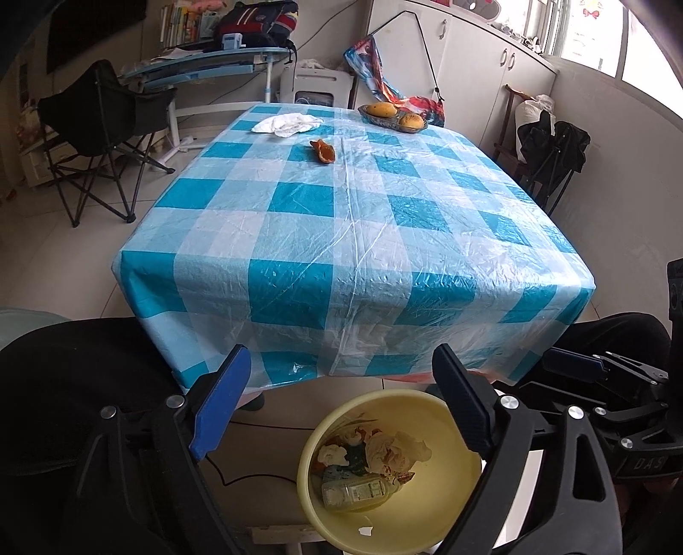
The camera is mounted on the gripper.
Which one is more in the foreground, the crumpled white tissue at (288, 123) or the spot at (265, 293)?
The spot at (265, 293).
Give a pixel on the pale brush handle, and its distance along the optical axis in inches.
I can't spot any pale brush handle.
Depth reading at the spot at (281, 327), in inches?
Approximately 7.5 inches.
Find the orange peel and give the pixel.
(323, 152)
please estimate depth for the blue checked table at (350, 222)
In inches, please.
Approximately 8.1 inches.
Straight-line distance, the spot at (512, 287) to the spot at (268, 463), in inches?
Approximately 19.8 inches.
